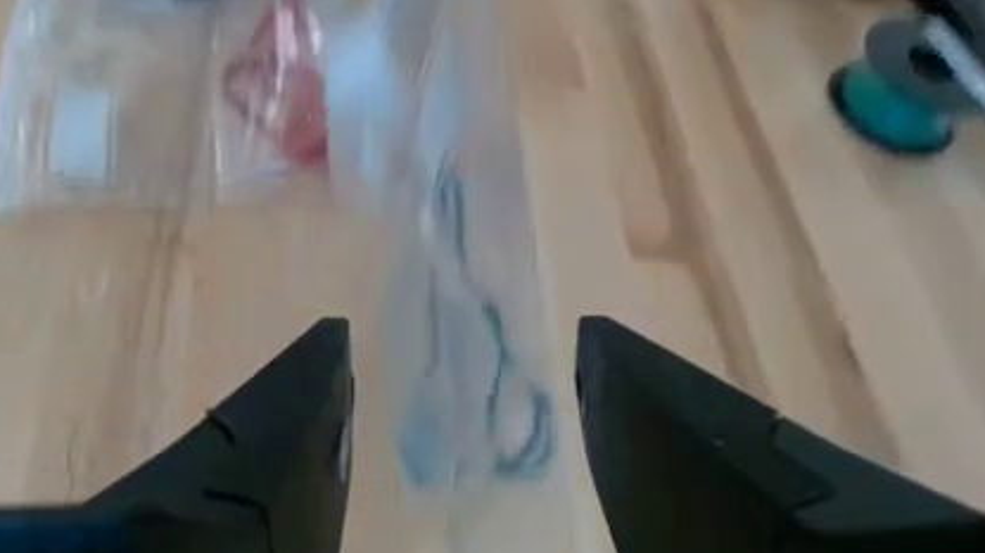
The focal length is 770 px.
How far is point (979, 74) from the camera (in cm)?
37.8
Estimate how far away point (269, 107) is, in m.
0.338
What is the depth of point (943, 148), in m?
0.388
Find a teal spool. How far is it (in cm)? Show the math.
Location: (888, 117)
Edges: (872, 140), (903, 90)
Apparent size = √((903 - 872)² + (140 - 90)²) = 59 px
Actual size ≈ 2.8 cm
Distance = focal length · actual size / apparent size = 770 · 2.8 / 59 = 36.5 cm
